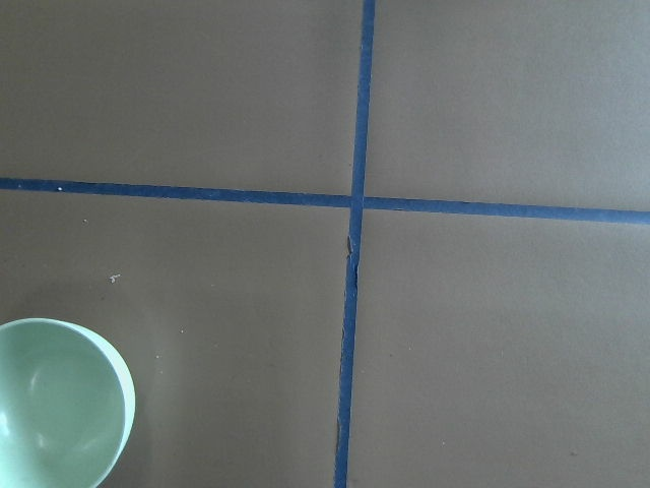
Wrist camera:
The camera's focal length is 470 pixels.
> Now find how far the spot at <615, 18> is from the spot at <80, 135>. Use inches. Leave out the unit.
18.3
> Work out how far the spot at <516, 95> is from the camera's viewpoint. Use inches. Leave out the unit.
15.4
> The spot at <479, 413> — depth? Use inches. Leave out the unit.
15.0
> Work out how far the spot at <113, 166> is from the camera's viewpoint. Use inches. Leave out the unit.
15.7
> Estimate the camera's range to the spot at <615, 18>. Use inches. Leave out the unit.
15.5
